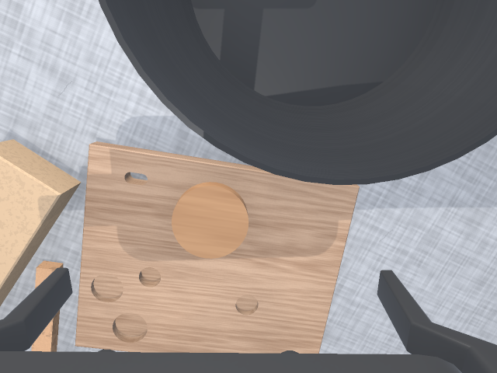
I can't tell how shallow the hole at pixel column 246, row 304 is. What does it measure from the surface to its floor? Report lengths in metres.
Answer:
0.004 m
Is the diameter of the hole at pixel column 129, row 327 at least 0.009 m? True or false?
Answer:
true
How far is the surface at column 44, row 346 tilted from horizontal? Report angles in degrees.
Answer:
0°
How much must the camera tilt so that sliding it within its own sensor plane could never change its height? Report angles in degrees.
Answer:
14°
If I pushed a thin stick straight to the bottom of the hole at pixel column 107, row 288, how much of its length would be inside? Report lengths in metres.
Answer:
0.004 m
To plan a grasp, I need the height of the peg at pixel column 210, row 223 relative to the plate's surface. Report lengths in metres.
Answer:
0.008 m
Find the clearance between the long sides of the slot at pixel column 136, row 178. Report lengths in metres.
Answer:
0.006 m
